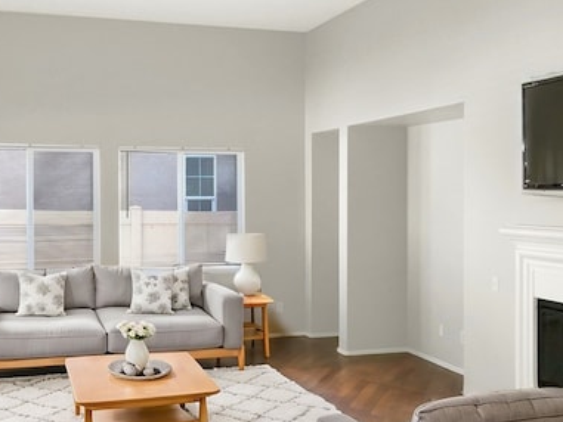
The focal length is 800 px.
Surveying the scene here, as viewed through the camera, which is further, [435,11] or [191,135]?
[191,135]

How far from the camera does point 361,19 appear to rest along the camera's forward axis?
725 centimetres

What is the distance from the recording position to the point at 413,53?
6358 mm

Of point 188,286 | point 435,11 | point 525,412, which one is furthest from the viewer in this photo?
point 188,286

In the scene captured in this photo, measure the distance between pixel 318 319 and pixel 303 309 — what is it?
0.21 metres

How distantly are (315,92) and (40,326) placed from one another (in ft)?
12.0

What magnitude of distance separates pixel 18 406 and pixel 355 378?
2637 millimetres

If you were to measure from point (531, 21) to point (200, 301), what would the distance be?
3.85 meters

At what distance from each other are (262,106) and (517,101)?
12.4 feet

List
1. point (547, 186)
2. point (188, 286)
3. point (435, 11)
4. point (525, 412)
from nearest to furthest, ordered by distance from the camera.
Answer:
point (525, 412)
point (547, 186)
point (435, 11)
point (188, 286)

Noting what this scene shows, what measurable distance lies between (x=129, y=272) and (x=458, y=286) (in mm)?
2963

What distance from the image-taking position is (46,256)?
25.5 feet

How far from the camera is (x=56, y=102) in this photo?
25.4 ft

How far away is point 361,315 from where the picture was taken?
752cm

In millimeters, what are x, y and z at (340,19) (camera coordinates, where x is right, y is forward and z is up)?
(557, 7690, 1793)

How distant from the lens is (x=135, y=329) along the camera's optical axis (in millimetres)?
5057

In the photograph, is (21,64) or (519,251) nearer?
(519,251)

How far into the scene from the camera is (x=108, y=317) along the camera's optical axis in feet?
22.2

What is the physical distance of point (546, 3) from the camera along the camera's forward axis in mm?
4788

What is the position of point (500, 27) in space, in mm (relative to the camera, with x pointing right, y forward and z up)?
(1404, 5236, 1176)

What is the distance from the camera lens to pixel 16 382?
6245mm

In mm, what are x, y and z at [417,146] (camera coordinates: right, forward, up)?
(1256, 7462, 590)
